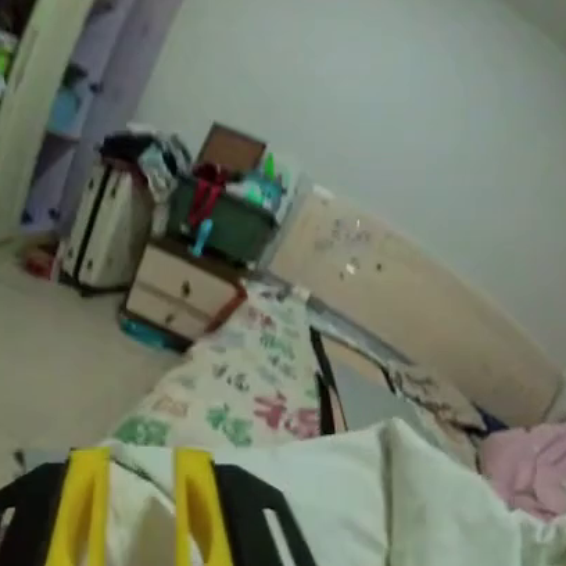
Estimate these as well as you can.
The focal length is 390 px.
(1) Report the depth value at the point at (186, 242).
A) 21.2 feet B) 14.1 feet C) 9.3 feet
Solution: C)
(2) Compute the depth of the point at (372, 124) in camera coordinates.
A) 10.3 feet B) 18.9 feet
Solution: A)
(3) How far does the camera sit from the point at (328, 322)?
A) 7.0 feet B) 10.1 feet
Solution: B)
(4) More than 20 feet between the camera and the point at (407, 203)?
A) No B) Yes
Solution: A)
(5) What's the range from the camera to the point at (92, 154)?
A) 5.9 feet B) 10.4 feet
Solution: B)
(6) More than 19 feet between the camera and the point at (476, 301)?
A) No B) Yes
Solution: A)
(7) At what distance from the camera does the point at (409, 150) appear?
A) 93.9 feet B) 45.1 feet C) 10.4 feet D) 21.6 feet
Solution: C)
